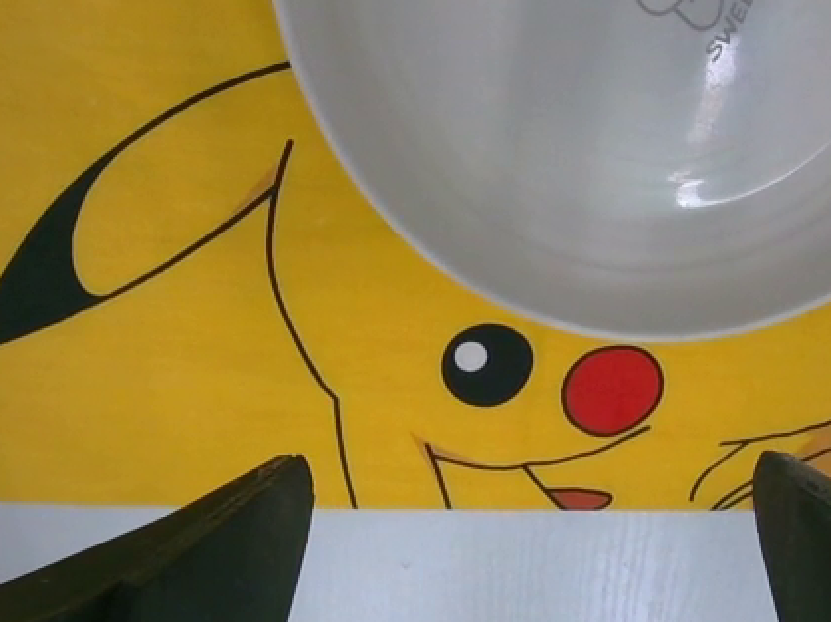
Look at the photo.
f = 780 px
Would moving the gripper 4 centimetres in its pointing direction leave it still before the plate @ (655, 116)?
(A) Yes
(B) No
(A)

is the plate @ (655, 116) more right than the gripper fingers
(A) Yes
(B) No
(A)

